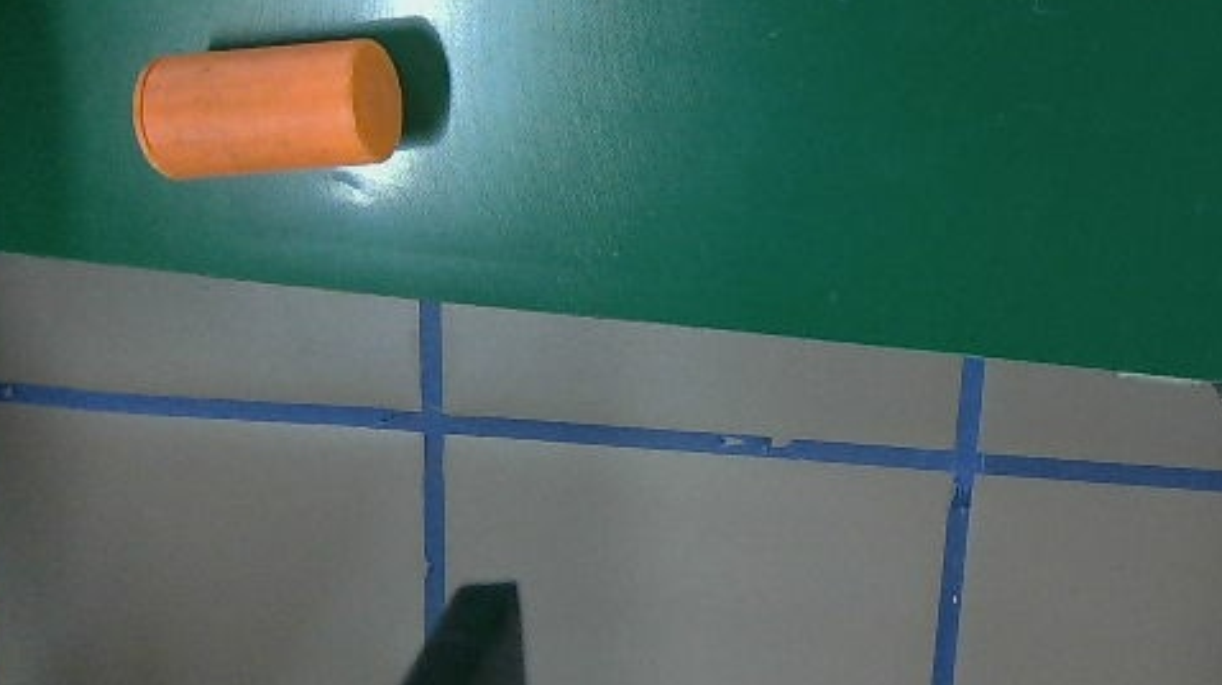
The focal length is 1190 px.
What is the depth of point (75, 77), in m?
0.454
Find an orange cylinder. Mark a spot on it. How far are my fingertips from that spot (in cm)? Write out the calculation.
Where the fingertips would meet: pixel (874, 602), depth ≈ 16.0 cm
Orange cylinder: pixel (267, 108), depth ≈ 42.3 cm
Ahead = object depth − fingertip depth = 42.3 − 16.0 = 26.3 cm
Right of the fingertips ≈ -19.7 cm
Down from the fingertips ≈ -8.1 cm
Straight-line distance = √(ahead² + right² + down²) = √(26.3² + (-19.7)² + (-8.1)²) = 33.8 cm
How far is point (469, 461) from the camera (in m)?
0.555
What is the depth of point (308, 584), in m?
0.576
